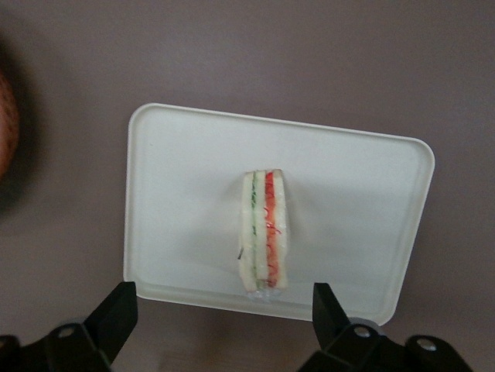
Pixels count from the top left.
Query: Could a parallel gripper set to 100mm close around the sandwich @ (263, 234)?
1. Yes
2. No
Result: 1
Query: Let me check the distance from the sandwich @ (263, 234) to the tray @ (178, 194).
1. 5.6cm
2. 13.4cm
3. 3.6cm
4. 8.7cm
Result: 2
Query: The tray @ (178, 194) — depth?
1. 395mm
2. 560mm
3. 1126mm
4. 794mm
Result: 1
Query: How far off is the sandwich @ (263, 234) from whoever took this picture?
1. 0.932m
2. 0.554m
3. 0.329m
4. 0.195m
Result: 3
